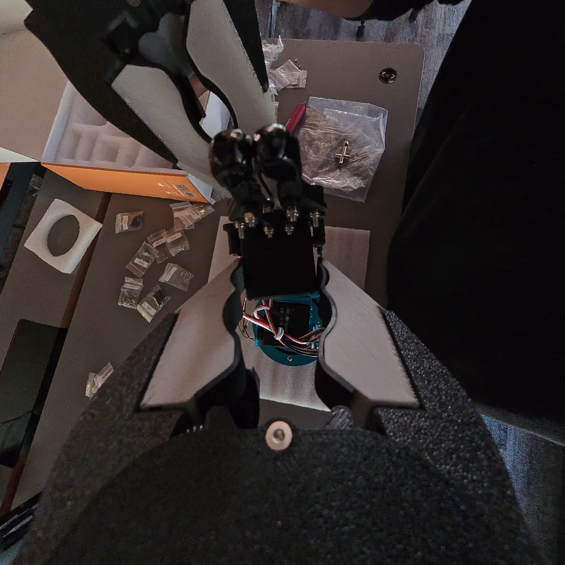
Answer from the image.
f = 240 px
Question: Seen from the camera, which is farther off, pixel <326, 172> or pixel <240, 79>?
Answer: pixel <326, 172>

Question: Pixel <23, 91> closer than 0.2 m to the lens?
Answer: No

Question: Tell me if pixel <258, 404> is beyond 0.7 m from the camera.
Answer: No

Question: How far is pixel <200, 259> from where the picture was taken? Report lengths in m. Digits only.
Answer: 0.452

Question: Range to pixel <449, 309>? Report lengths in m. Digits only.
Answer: 0.250

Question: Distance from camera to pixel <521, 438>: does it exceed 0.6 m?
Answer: Yes

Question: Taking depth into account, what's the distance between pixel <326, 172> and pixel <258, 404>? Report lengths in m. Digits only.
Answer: 0.434

